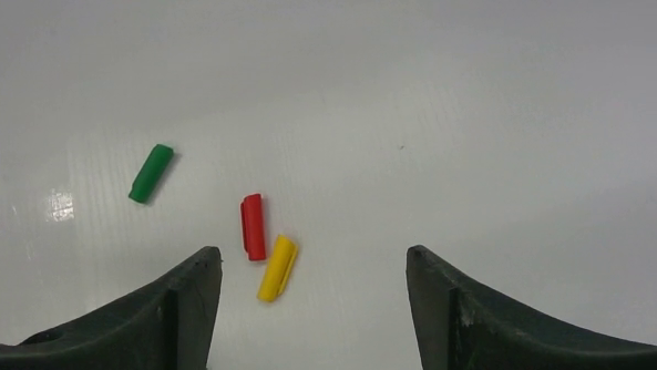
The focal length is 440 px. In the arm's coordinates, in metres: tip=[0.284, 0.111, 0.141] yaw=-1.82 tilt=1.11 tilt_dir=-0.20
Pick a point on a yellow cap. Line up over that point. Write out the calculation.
Yellow cap: at (285, 250)
Spot straight below the gripper: (337, 276)
Gap right in the image ≈ -0.031 m
Gap up in the image ≈ 0.016 m
Image right, in the arm's axes = (cos(yaw), sin(yaw)) = (cos(-1.82), sin(-1.82)) = (-0.247, -0.969)
Image up, in the arm's axes = (-sin(yaw), cos(yaw)) = (0.969, -0.247)
Move = gap right × image right + gap up × image up = -0.031 × (-0.247, -0.969) + 0.016 × (0.969, -0.247) = (0.023, 0.026) m
New position = tip + move = (0.284, 0.111) + (0.023, 0.026) = (0.307, 0.137) m
Distance to move = √(0.023² + 0.026²) = 0.035 m
Lined up before moving (within 0.02 m)? 0.035 ≥ 0.02, so no
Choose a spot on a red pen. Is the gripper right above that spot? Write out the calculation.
Red pen: at (250, 208)
Spot straight below the gripper: (337, 276)
Gap right in the image ≈ -0.053 m
Gap up in the image ≈ 0.043 m
Image right, in the arm's axes = (cos(yaw), sin(yaw)) = (cos(-1.82), sin(-1.82)) = (-0.247, -0.969)
Image up, in the arm's axes = (-sin(yaw), cos(yaw)) = (0.969, -0.247)
Move = gap right × image right + gap up × image up = -0.053 × (-0.247, -0.969) + 0.043 × (0.969, -0.247) = (0.055, 0.041) m
New position = tip + move = (0.284, 0.111) + (0.055, 0.041) = (0.339, 0.152) m
Distance to move = √(0.055² + 0.041²) = 0.069 m
Lined up (within 0.02 m)? 0.069 ≥ 0.02, so no
